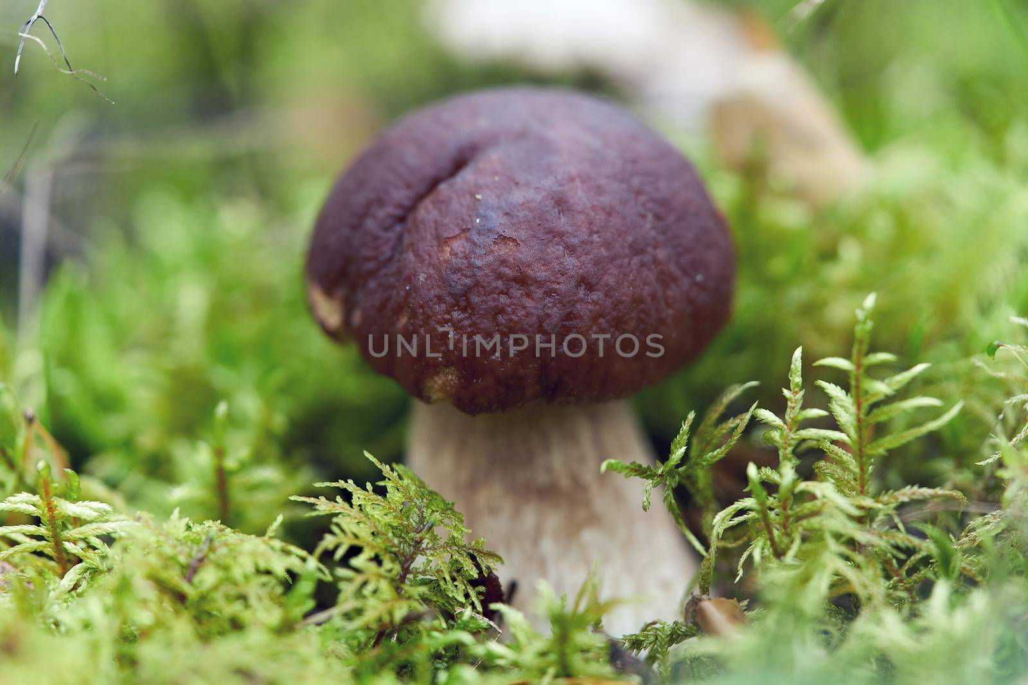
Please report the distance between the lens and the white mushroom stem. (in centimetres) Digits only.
15.5
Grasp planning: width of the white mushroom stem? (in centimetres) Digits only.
3.5
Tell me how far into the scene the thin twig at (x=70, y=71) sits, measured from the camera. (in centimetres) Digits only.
13.0
